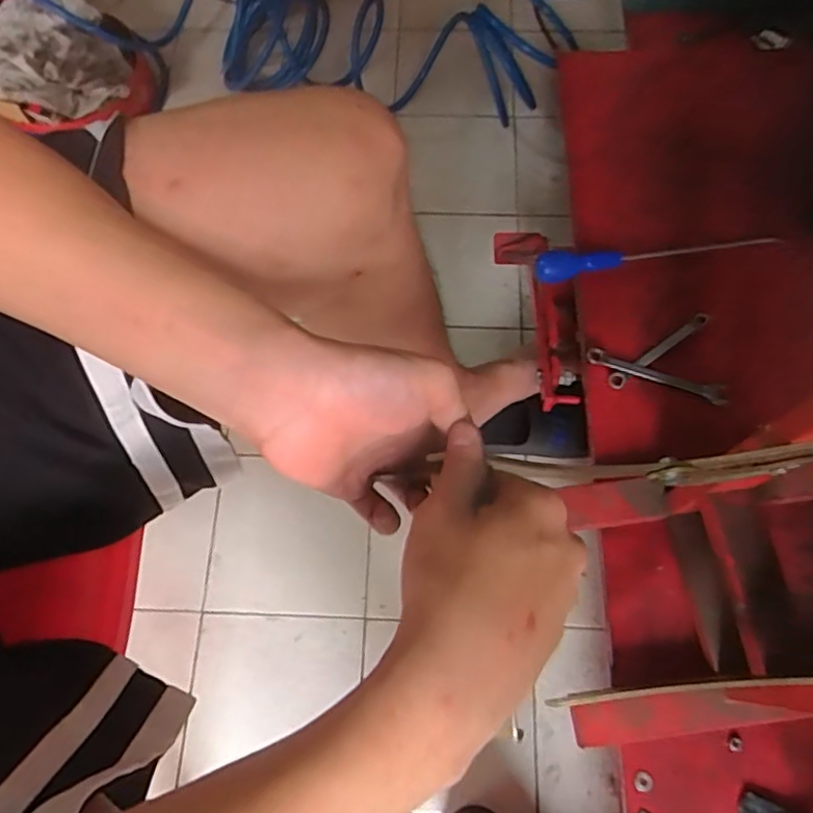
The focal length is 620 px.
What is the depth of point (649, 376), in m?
0.644
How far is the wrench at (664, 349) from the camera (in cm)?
65.9
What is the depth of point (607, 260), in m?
0.673
